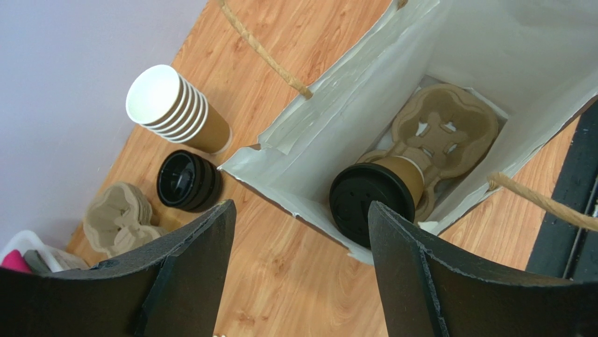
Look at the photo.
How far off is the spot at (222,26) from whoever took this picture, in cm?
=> 63.5 cm
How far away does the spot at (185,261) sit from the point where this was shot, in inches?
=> 3.4 in
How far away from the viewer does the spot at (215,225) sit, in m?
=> 0.114 m
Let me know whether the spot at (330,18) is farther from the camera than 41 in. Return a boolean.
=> false
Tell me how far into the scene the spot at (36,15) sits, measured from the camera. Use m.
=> 0.451 m
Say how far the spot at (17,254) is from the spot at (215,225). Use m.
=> 0.532 m
